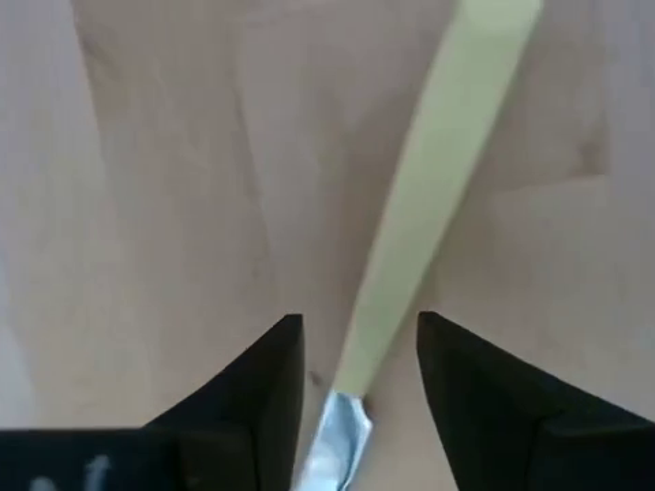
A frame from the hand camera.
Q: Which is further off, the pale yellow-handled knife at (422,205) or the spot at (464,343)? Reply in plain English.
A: Of the pale yellow-handled knife at (422,205) and the spot at (464,343), the more remote from the camera is the pale yellow-handled knife at (422,205).
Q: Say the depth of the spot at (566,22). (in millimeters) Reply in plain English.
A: In camera coordinates, the spot at (566,22) has a depth of 102 millimeters.
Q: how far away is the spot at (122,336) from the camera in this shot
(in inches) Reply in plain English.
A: The spot at (122,336) is at a depth of 5.1 inches.
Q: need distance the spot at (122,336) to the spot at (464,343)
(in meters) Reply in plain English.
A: A straight line from the spot at (122,336) to the spot at (464,343) would be 0.099 meters long.
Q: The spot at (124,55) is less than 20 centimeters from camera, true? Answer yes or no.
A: Yes.
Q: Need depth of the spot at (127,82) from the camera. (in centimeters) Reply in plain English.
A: The range from the camera to the spot at (127,82) is 12.0 centimeters.
